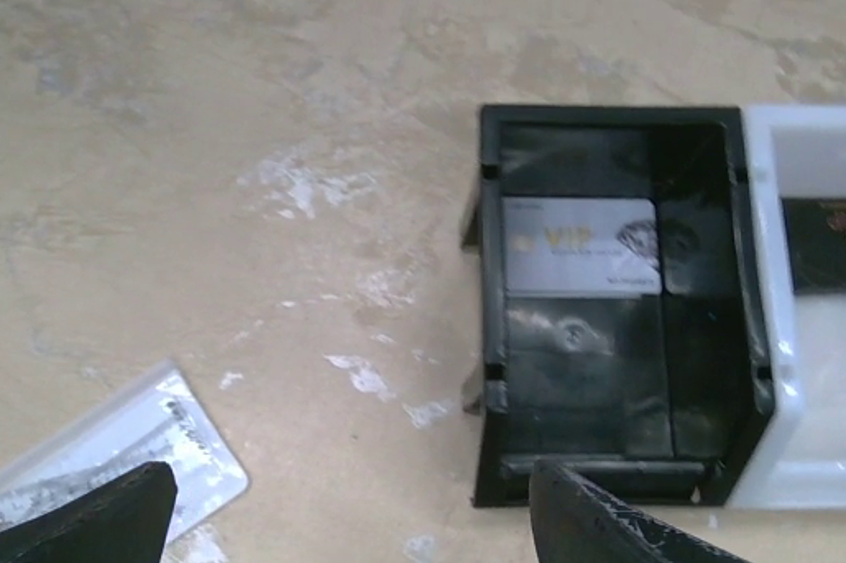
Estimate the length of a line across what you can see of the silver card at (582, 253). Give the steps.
True size: about 5.5 cm
Edges: (582, 199), (582, 296)
Size in the image = 296 - 199 = 97 px
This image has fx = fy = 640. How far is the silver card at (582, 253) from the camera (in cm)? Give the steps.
Depth = focal length * true size / size in the image = 640 * 5.5 / 97 = 36.3 cm
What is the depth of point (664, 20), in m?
0.384
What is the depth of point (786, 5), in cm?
38.6
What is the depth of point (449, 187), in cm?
36.3
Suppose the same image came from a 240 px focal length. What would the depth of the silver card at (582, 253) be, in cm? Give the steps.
Depth = focal length * true size / size in the image = 240 * 5.5 / 97 = 13.6 cm
